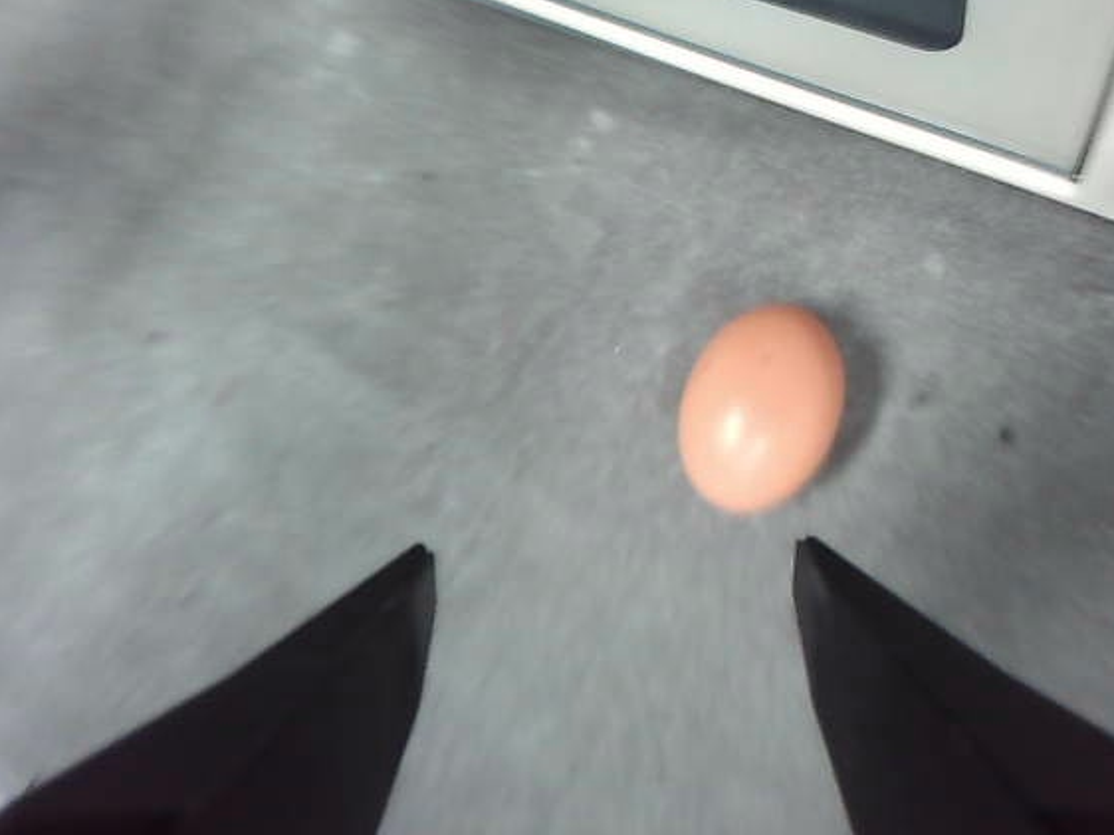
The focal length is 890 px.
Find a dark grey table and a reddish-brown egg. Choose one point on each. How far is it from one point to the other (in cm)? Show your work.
Dark grey table: at (262, 280), depth ≈ 33.6 cm
Reddish-brown egg: at (760, 407), depth ≈ 23.6 cm
Gap across the image ≈ 17.5 cm
Depth gap = 33.6 − 23.6 = 10.0 cm
Straight-line distance = √(gap across the image² + depth gap²) = √(17.5² + 10.0²) = 20.2 cm
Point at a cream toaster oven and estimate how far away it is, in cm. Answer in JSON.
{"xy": [1043, 50], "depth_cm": 19.4}
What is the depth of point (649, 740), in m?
0.25
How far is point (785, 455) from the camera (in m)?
0.23
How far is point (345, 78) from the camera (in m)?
0.36
